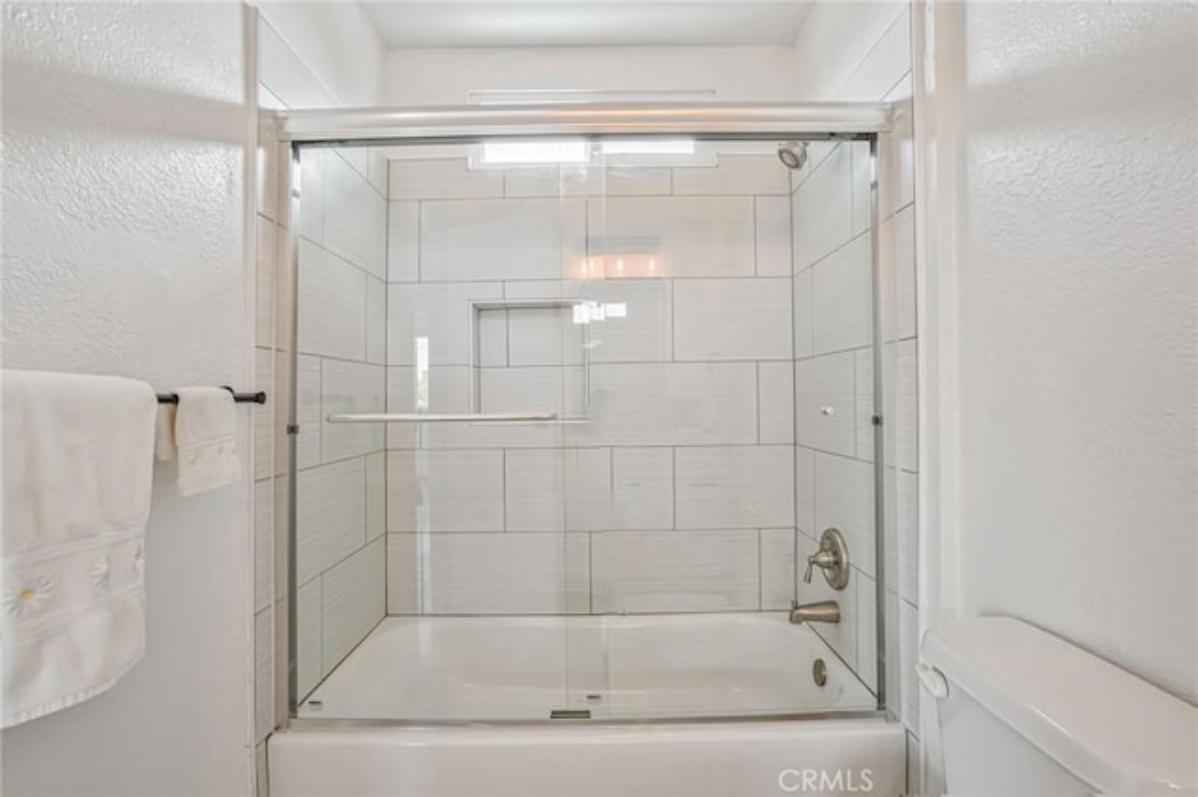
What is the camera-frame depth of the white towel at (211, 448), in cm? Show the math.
Edge pixels: (203, 386), (208, 492)
True span across the view ≈ 17.1 cm
Span in pixels = sqrt((208 - 203)^2 + (492 - 386)^2) = 106 px
Focal length ≈ 540 px
Distance from the camera = focal length * true span / span in pixels = 540 * 17.1 / 106 = 87.1 cm
